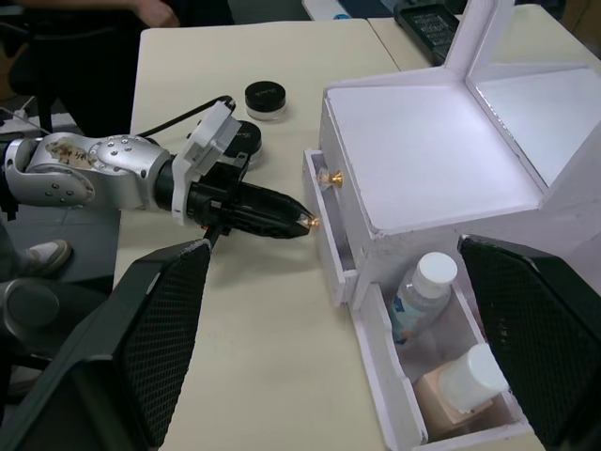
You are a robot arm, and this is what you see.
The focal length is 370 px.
In a camera coordinate system whose z axis points into the scene, would the white cap near (472, 381) sit at a lower z than the black jar lid?
=> yes
Suppose a radar at the camera lens pinged once. Would the echo off the white cap near (472, 381) arrive after the echo off the black jar lid?
=> no
If the white cap near (472, 381) and the black jar lid were packed into a tray keeping their left-to-right order from the photo, which end would the black jar lid go in, right or left?
=> left
If the camera wanted to lean toward the white cap near (472, 381), which way would it lean, right or left?
=> right
If the picture loses rows of pixels from its top, does the black jar lid outlast the white cap near (472, 381)?
=> no
Of the black jar lid or the beige bottle near (454, 394), which one would someone be wrong to call the one on the right in this photo?
=> the black jar lid
